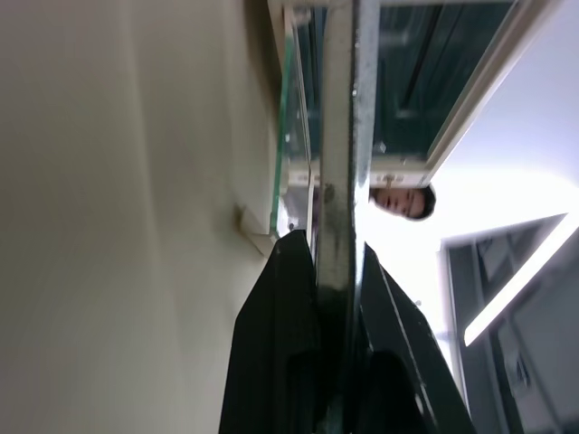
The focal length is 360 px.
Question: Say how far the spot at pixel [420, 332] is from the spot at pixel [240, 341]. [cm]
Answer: That's roughly 3 cm.

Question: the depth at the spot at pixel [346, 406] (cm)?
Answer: Depth: 6 cm.

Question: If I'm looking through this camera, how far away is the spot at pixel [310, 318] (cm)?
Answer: 6 cm or so.

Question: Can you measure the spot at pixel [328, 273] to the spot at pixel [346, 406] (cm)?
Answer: I get 2 cm.

